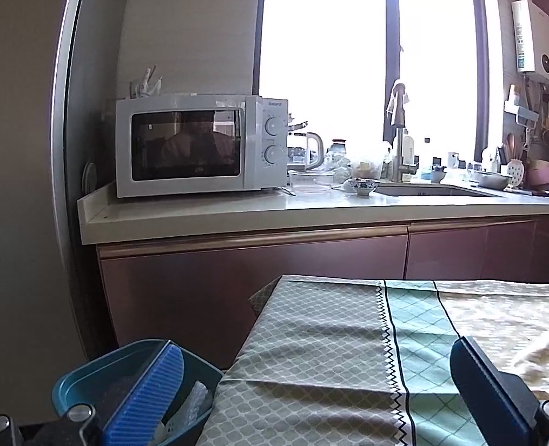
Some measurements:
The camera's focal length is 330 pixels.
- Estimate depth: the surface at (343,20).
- around 128.9 centimeters
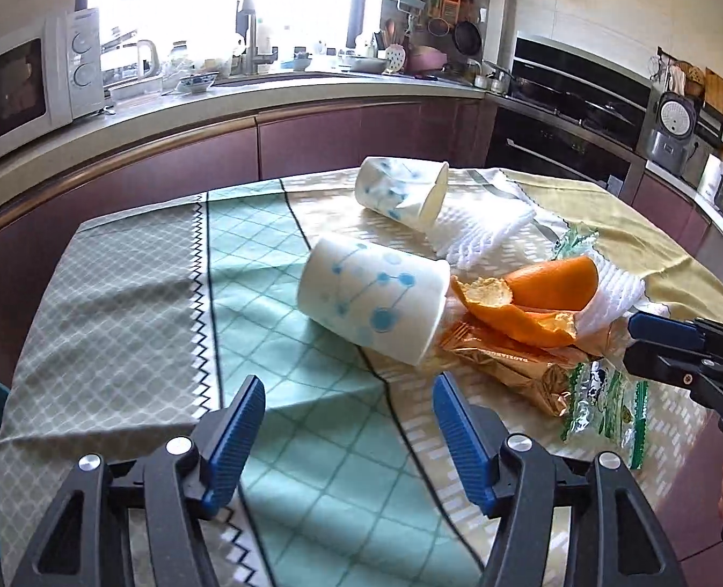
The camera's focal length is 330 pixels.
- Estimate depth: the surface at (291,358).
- around 17.9 centimeters
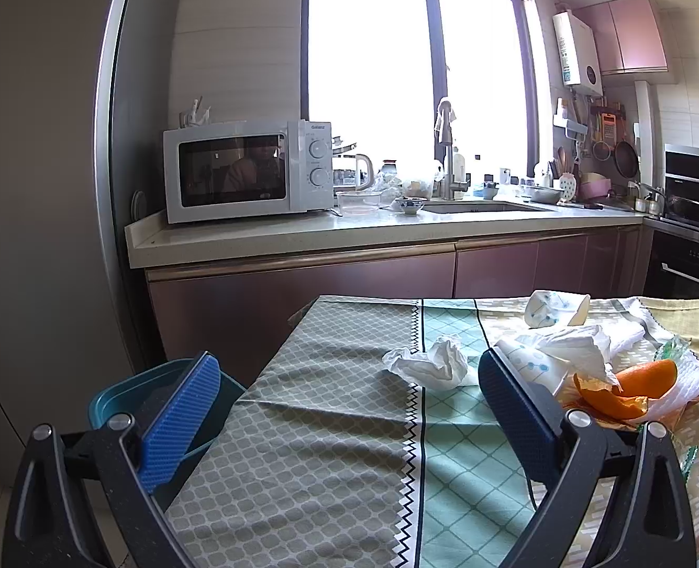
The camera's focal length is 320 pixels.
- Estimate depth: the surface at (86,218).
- around 40.0 centimeters
